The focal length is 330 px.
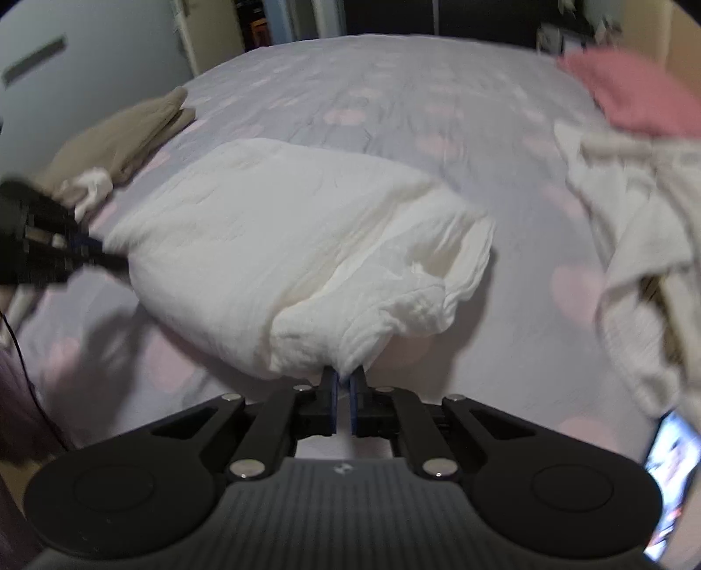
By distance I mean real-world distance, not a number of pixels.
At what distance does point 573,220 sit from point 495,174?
11.6cm

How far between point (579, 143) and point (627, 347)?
14.74 inches

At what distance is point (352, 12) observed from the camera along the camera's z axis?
67.16 inches

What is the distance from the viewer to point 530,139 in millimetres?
426

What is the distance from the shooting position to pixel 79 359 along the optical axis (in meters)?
0.258

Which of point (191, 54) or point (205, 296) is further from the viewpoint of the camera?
point (191, 54)

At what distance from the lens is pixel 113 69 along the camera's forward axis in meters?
1.152

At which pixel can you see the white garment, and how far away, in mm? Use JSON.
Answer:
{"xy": [281, 236], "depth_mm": 221}

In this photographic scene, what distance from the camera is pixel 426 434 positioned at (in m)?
0.067

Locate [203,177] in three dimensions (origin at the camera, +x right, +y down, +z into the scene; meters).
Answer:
(-0.139, -0.111, 0.277)

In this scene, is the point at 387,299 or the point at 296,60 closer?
the point at 387,299

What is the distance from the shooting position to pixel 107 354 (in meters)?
0.259

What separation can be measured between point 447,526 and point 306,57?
47.72 inches

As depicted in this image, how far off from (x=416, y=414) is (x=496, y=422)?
2.1 cm

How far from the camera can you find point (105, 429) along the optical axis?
0.698 feet

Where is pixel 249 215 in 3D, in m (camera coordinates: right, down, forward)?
(-0.079, -0.062, 0.245)

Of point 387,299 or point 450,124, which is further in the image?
point 450,124

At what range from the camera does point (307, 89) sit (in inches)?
24.97
